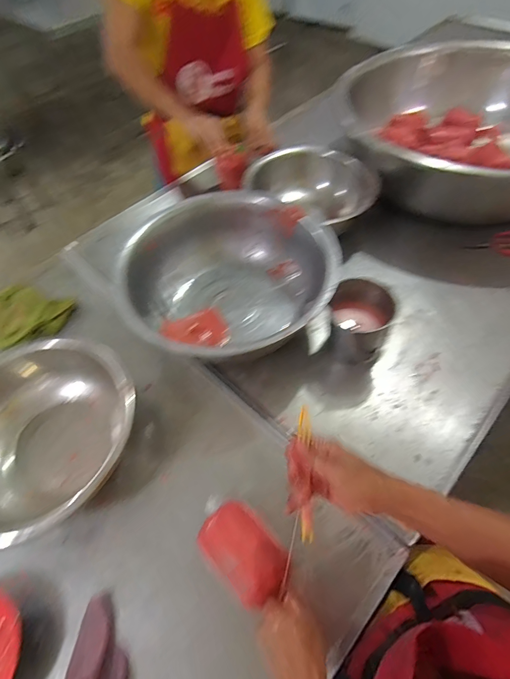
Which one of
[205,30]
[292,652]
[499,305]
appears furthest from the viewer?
[205,30]

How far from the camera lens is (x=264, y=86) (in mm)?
1063

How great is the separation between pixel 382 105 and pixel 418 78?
5.34 inches

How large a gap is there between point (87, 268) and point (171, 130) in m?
0.57

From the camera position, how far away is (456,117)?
43.04 inches

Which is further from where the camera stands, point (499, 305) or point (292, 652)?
point (499, 305)

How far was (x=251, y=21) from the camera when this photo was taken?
1.08 metres

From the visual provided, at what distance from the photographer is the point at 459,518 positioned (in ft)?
1.27

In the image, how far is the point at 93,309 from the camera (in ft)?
2.98

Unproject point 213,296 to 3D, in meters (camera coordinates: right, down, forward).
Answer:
(-0.103, -0.107, 0.871)

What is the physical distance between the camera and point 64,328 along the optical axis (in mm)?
866

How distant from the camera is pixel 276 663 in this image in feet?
1.36

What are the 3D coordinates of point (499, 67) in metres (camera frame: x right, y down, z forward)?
(0.668, -0.742, 0.956)

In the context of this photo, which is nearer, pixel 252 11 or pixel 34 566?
pixel 34 566

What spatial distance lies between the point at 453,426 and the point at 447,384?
3.48 inches

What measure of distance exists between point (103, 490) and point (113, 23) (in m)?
1.13

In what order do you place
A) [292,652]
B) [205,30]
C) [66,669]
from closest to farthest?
[292,652] < [66,669] < [205,30]

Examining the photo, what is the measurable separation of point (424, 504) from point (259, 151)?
102.3cm

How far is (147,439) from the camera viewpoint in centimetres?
71.5

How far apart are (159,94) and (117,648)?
49.14 inches

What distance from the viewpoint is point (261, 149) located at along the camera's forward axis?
106.2cm

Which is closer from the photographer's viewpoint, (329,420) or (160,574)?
(160,574)

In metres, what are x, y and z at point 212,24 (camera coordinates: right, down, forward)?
(-0.117, -0.861, 0.956)
